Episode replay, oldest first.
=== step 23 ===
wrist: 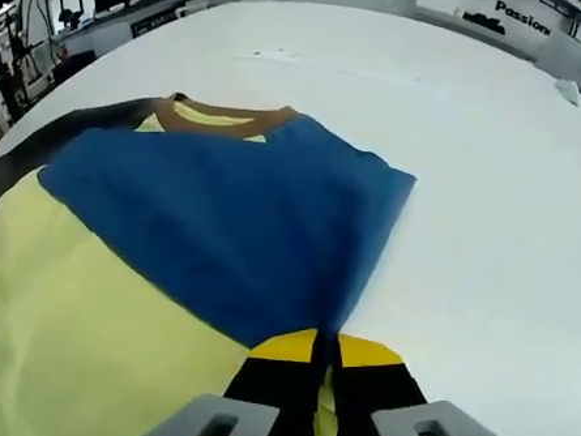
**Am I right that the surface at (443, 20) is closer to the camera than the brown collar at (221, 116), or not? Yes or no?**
No

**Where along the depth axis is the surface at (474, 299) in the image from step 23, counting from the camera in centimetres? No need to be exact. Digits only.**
12

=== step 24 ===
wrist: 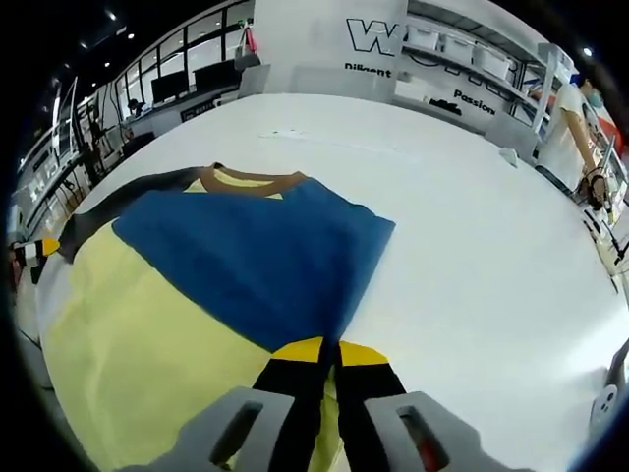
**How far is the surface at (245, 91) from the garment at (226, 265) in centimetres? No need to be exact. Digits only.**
229

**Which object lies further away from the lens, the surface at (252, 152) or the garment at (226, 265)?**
surface at (252, 152)

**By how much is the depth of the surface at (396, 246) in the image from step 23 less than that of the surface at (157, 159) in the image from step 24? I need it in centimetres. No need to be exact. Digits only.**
15

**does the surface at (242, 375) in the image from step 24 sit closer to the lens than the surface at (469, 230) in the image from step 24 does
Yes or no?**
Yes

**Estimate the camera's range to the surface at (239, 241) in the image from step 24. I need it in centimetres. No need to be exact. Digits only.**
16

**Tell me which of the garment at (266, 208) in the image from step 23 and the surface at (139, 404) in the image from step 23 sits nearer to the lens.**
surface at (139, 404) in the image from step 23

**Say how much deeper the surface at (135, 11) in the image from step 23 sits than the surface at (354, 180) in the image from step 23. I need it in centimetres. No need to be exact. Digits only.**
120

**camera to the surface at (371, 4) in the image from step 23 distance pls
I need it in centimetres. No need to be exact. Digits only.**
76

